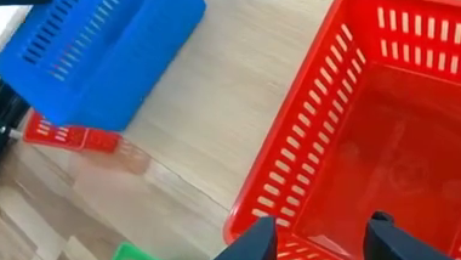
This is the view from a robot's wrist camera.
How do I get my jaws over to the blue basket at pixel 85,58? Need all three directions. Answer: left: 188 millimeters; up: 23 millimeters; forward: 264 millimeters
